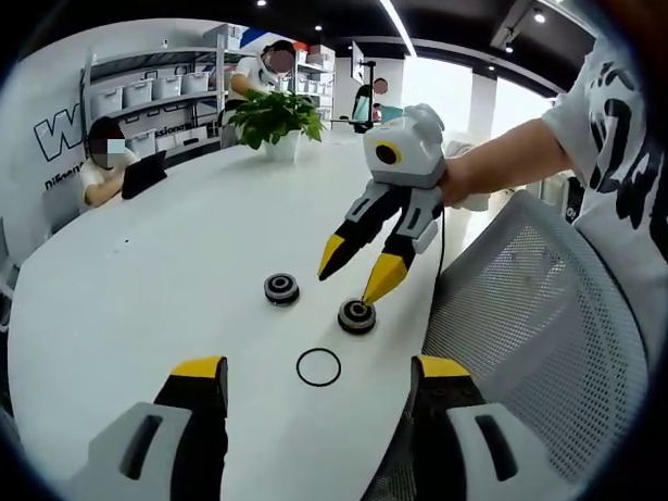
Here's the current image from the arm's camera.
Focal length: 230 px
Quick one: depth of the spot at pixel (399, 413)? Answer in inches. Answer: approximately 6.7 inches
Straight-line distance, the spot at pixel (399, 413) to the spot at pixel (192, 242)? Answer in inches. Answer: approximately 16.4 inches
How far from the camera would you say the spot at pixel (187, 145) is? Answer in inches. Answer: approximately 72.2 inches
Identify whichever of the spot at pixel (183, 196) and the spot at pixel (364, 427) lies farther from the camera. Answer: the spot at pixel (183, 196)
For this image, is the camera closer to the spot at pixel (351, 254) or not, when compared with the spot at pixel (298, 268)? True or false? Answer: true
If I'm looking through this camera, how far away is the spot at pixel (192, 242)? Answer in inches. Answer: approximately 14.6 inches
